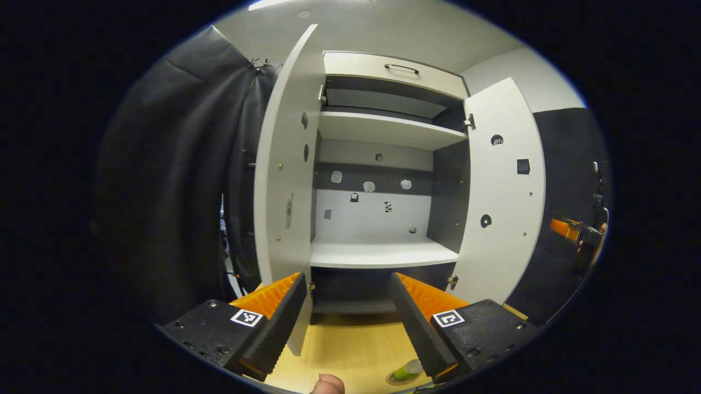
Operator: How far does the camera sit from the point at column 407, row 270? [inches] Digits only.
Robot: 23.7
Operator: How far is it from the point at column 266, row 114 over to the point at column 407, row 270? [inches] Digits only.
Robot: 27.2
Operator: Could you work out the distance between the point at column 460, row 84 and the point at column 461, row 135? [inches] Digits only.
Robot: 9.6
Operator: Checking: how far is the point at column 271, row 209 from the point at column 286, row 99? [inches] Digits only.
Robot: 5.8
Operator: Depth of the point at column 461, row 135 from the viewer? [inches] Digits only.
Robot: 17.0
